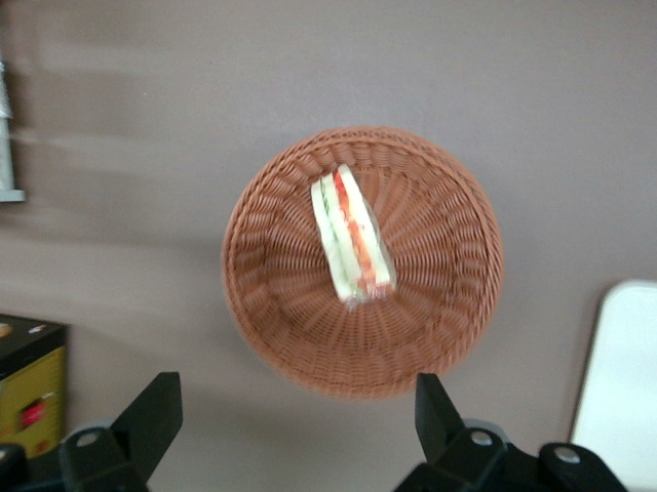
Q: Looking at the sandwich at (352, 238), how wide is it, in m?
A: ~0.056 m.
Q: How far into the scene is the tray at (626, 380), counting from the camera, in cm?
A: ~48.7 cm.
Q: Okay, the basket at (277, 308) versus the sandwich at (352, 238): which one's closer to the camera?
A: The sandwich.
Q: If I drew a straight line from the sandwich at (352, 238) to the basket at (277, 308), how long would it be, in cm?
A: ~15.1 cm.
